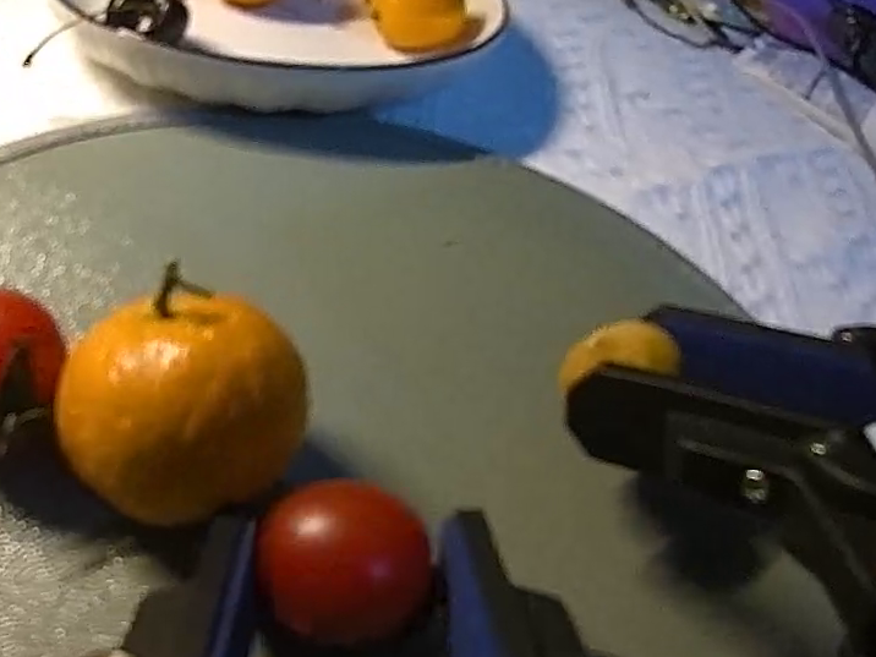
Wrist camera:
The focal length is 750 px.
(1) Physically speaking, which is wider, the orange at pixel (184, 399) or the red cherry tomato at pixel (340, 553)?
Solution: orange
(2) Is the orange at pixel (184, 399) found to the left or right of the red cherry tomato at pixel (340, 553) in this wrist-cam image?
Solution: left
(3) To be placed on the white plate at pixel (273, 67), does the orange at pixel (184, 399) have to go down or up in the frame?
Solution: up
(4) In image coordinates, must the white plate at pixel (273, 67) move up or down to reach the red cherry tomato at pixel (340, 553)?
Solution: down
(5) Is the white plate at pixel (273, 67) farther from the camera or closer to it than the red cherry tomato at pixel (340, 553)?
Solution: farther
